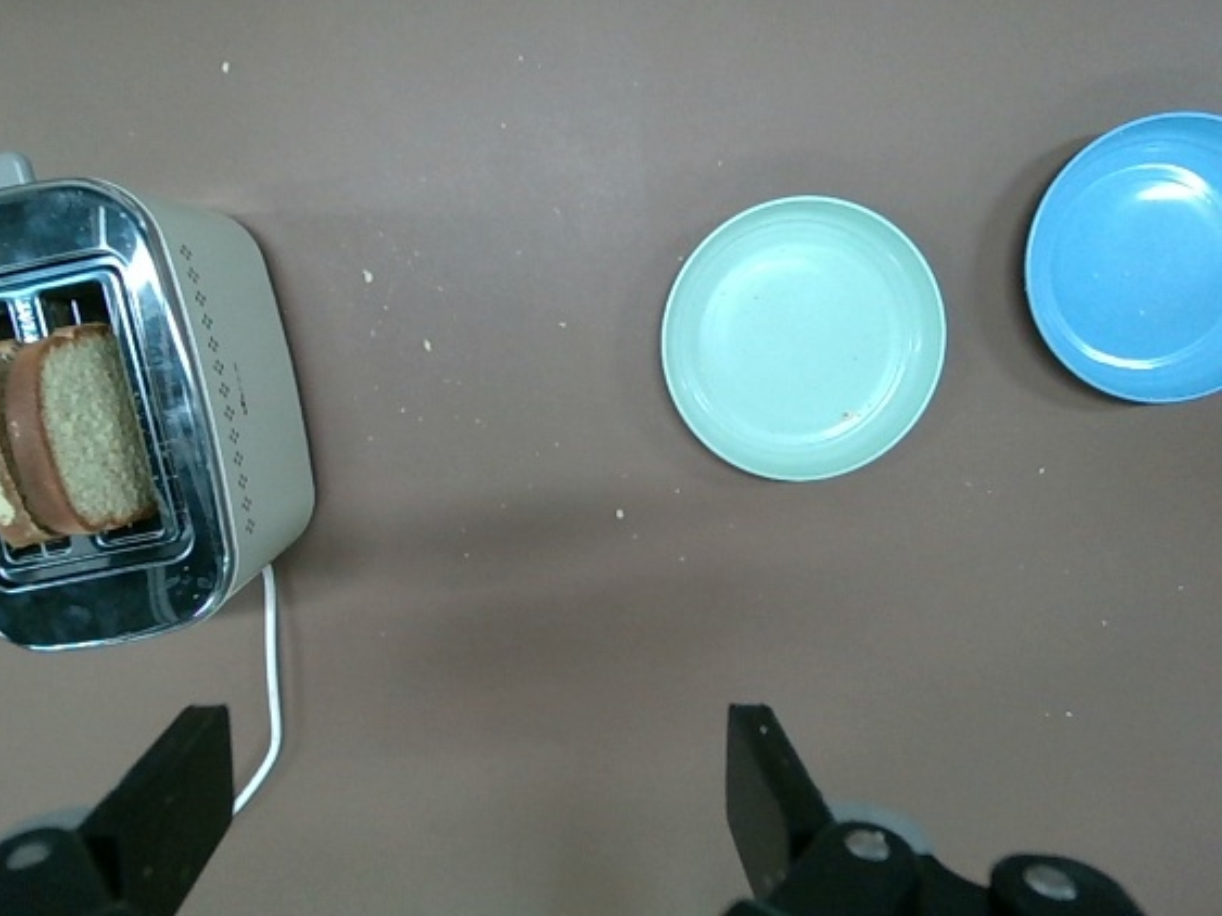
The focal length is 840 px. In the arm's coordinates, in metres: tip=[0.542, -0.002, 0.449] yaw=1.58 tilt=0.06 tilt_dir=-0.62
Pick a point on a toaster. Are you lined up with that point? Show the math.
Toaster: at (22, 259)
Going straight down, the gripper lands at: (544, 402)
Gap right in the picture ~ -0.263 m
Gap up in the picture ~ 0.103 m
Picture right, in the arm's axes = (cos(yaw), sin(yaw)) = (cos(1.58), sin(1.58)) = (-0.009, 1.000)
Picture up, in the arm's axes = (-sin(yaw), cos(yaw)) = (-1.000, -0.009)
Move = gap right * picture right + gap up * picture up = -0.263 * (-0.009, 1.000) + 0.103 * (-1.000, -0.009) = (-0.101, -0.264) m
Target = tip + move = (0.542, -0.002) + (-0.101, -0.264) = (0.441, -0.266) m
Length of the move = sqrt((-0.101)**2 + (-0.264)**2) = 0.283 m
Lined up (within 0.02 m)? 0.283 >= 0.02, so no
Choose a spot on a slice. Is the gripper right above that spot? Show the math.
Slice: at (77, 439)
Going straight down, the gripper lands at: (544, 402)
Gap right in the picture ~ -0.227 m
Gap up in the picture ~ 0.013 m (as if seen from straight overhead; perspective puts the point's pixel below the landing spot)
Picture right, in the arm's axes = (cos(yaw), sin(yaw)) = (cos(1.58), sin(1.58)) = (-0.009, 1.000)
Picture up, in the arm's axes = (-sin(yaw), cos(yaw)) = (-1.000, -0.009)
Move = gap right * picture right + gap up * picture up = -0.227 * (-0.009, 1.000) + 0.013 * (-1.000, -0.009) = (-0.011, -0.227) m
Target = tip + move = (0.542, -0.002) + (-0.011, -0.227) = (0.531, -0.229) m
Length of the move = sqrt((-0.011)**2 + (-0.227)**2) = 0.227 m
Lined up (within 0.02 m)? 0.227 >= 0.02, so no
